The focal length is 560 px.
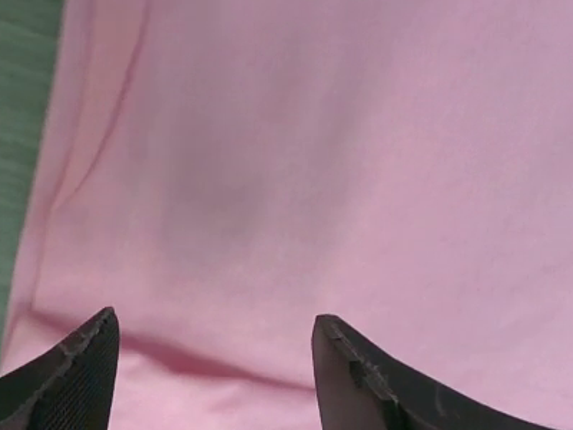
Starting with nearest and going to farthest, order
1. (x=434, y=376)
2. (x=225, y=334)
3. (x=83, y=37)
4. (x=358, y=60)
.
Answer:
(x=83, y=37)
(x=358, y=60)
(x=225, y=334)
(x=434, y=376)

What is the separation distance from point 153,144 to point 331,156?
0.181 ft

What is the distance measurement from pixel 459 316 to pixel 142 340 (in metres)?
0.116

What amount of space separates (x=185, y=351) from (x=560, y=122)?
0.482 feet

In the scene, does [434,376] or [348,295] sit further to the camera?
[434,376]

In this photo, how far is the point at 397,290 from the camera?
0.203 meters

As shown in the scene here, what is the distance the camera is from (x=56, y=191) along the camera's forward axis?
0.163 metres

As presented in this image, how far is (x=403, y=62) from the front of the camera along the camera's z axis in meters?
0.175

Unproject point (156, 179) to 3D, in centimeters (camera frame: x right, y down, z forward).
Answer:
(-4.0, -1.1, 16.9)

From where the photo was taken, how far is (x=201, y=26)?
6.20 inches

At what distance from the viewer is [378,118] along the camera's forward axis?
179mm

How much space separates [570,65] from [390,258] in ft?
0.270

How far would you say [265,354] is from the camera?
20.0 cm

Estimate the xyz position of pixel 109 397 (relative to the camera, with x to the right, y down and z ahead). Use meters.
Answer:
(-0.042, 0.043, 0.127)

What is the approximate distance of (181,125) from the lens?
16.5 centimetres

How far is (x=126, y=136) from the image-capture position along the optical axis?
0.163 meters

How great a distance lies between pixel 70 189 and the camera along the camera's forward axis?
0.164 m

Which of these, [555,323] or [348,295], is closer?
[348,295]

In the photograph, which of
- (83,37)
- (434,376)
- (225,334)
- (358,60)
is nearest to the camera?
(83,37)

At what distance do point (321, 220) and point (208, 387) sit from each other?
74mm

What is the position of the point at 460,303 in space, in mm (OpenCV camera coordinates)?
(63, 33, 211)

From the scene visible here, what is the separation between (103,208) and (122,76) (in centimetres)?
4.0

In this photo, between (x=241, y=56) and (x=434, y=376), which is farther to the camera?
(x=434, y=376)
